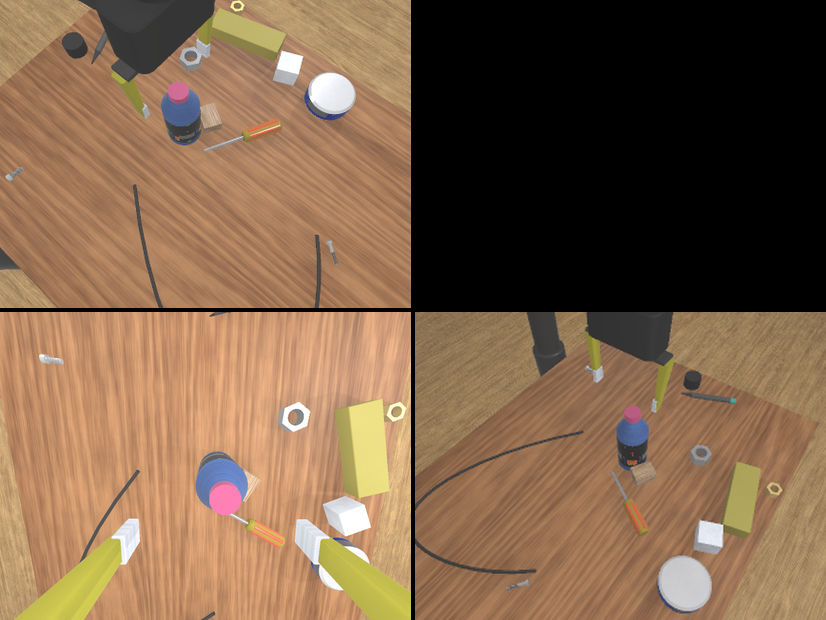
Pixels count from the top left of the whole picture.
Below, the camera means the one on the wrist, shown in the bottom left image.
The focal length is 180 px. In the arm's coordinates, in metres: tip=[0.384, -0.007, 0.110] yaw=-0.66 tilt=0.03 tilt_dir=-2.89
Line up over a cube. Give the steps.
Cube: at (346, 515)
Where the gripper would land: (214, 506)
Offset right in the image: about 0.211 m
Offset up in the image: about -0.059 m
Image right, in the arm's axes = (cos(yaw), sin(yaw)) = (cos(-0.66), sin(-0.66)) = (0.790, -0.613)
Image up, in the arm's axes = (-sin(yaw), cos(yaw)) = (0.613, 0.790)
Move = offset right * image right + offset up * image up = 0.211 * (0.790, -0.613) + (-0.059) * (0.613, 0.790) = (0.131, -0.176) m
New position = tip + move = (0.384, -0.007) + (0.131, -0.176) = (0.515, -0.183) m
Distance to move = sqrt(0.131^2 + (-0.176)^2) = 0.219 m
Already lined up (within 0.02 m)? 0.219 >= 0.02, so no
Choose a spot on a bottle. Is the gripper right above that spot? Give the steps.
Bottle: at (223, 490)
Where the gripper would land: (214, 506)
Offset right in the image: about 0.008 m
Offset up in the image: about 0.015 m
Image right, in the arm's axes = (cos(yaw), sin(yaw)) = (cos(-0.66), sin(-0.66)) = (0.790, -0.613)
Image up, in the arm's axes = (-sin(yaw), cos(yaw)) = (0.613, 0.790)
Move = offset right * image right + offset up * image up = 0.008 * (0.790, -0.613) + 0.015 * (0.613, 0.790) = (0.016, 0.007) m
New position = tip + move = (0.384, -0.007) + (0.016, 0.007) = (0.400, 0.000) m
Distance to move = sqrt(0.016^2 + 0.007^2) = 0.017 m
Lined up (within 0.02 m)? 0.017 < 0.02, so yes
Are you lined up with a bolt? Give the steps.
Bolt: at (50, 359)
Where the gripper would land: (214, 506)
Offset right in the image: about -0.245 m
Offset up in the image: about 0.175 m
Image right, in the arm's axes = (cos(yaw), sin(yaw)) = (cos(-0.66), sin(-0.66)) = (0.790, -0.613)
Image up, in the arm's axes = (-sin(yaw), cos(yaw)) = (0.613, 0.790)
Move = offset right * image right + offset up * image up = -0.245 * (0.790, -0.613) + 0.175 * (0.613, 0.790) = (-0.086, 0.288) m
New position = tip + move = (0.384, -0.007) + (-0.086, 0.288) = (0.298, 0.281) m
Distance to move = sqrt((-0.086)^2 + 0.288^2) = 0.301 m
Lined up (within 0.02 m)? 0.301 >= 0.02, so no
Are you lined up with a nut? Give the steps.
Nut: at (300, 417)
Where the gripper would land: (214, 506)
Offset right in the image: about 0.140 m
Offset up in the image: about 0.091 m
Image right, in the arm's axes = (cos(yaw), sin(yaw)) = (cos(-0.66), sin(-0.66)) = (0.790, -0.613)
Image up, in the arm's axes = (-sin(yaw), cos(yaw)) = (0.613, 0.790)
Move = offset right * image right + offset up * image up = 0.140 * (0.790, -0.613) + 0.091 * (0.613, 0.790) = (0.166, -0.014) m
New position = tip + move = (0.384, -0.007) + (0.166, -0.014) = (0.550, -0.021) m
Distance to move = sqrt(0.166^2 + (-0.014)^2) = 0.167 m
Lined up (within 0.02 m)? 0.167 >= 0.02, so no
